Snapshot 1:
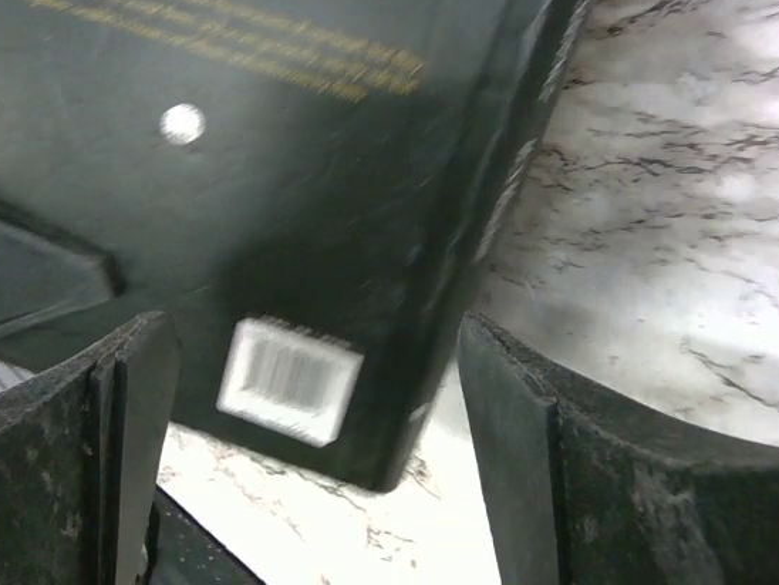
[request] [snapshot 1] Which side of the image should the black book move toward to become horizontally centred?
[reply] right
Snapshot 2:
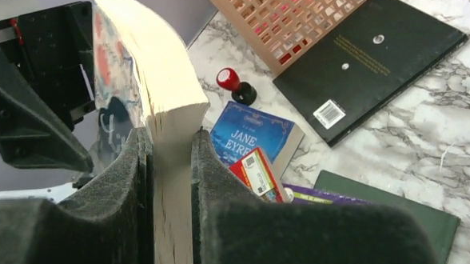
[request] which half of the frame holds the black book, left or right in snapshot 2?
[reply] right
